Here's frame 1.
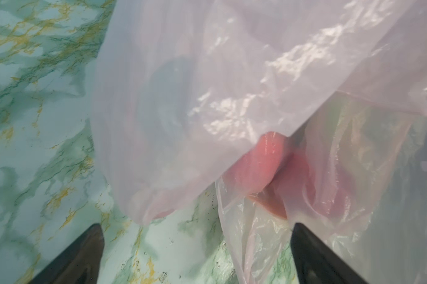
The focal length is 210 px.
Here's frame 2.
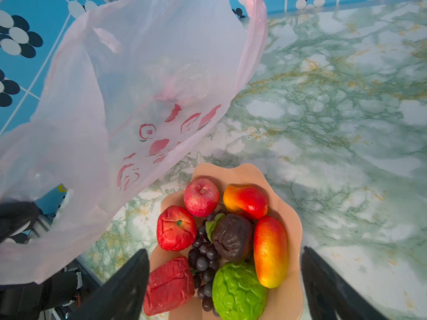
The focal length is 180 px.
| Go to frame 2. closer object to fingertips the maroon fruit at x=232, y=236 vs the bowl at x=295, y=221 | The maroon fruit |
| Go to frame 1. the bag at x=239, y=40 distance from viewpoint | 2.4 in |
